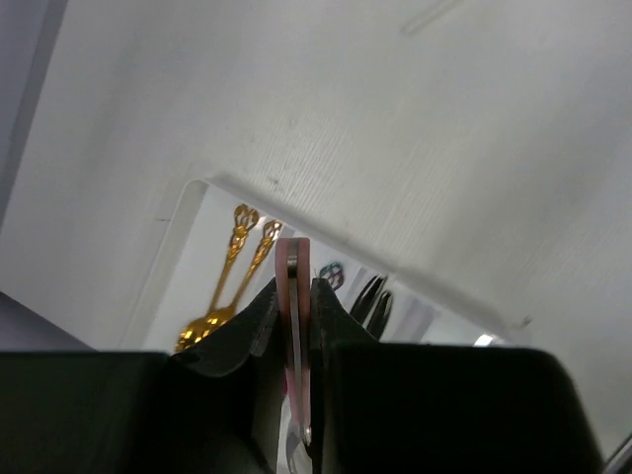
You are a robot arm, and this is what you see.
How much distance separates the camera from the tray at x=246, y=195, in centimeters? A rough figure will do. Write numbers in words.
Forty centimetres.
is the pink spoon at x=292, y=260 behind the gold spoons at x=230, y=259 depth-wise
No.
The black knives at x=371, y=297: less than 60 centimetres from camera?
Yes.
Is point x=15, y=127 out past 90 centimetres from the camera?
No.
Of the two, point x=221, y=258 and point x=600, y=91, which one is farther back?
Point x=221, y=258.
Say which is nearer to the lens: point x=181, y=307 or point x=545, y=26.
Point x=545, y=26.
At what distance from the camera does point x=460, y=285 appear, in centimeters? A rough figure will do. Write numbers in words.
Thirty-seven centimetres.
